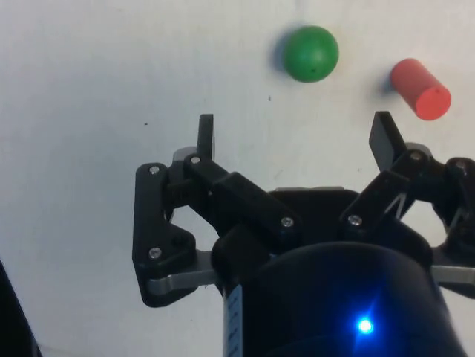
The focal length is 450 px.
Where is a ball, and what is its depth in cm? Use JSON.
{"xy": [311, 54], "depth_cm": 34.4}
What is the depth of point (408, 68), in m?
0.382
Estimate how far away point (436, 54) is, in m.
0.393
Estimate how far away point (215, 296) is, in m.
0.558
